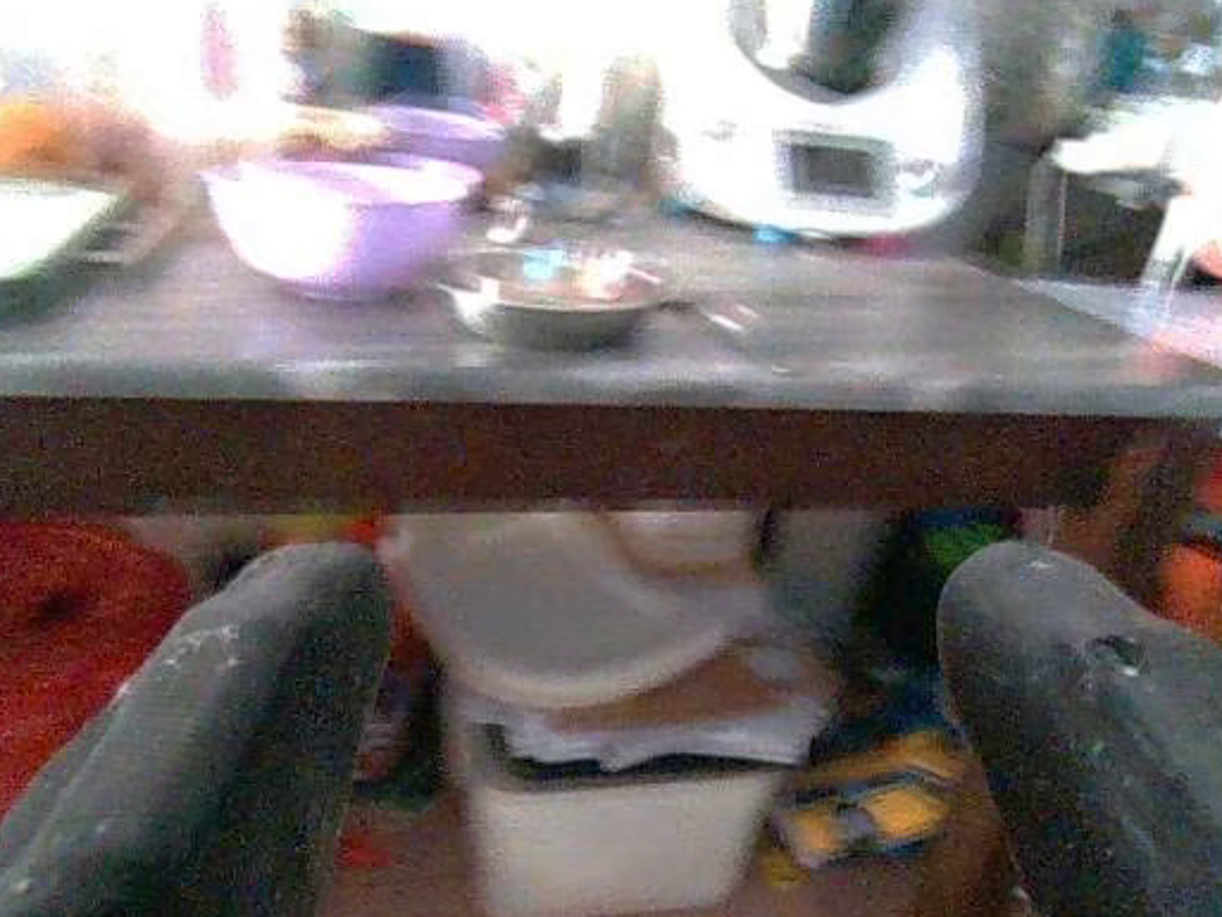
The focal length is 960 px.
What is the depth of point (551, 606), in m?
1.035
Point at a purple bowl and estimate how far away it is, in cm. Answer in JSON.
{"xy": [422, 132], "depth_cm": 87.9}
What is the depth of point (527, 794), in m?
0.933
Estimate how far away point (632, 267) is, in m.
0.584
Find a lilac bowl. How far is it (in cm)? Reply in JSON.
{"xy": [344, 232], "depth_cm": 51.8}
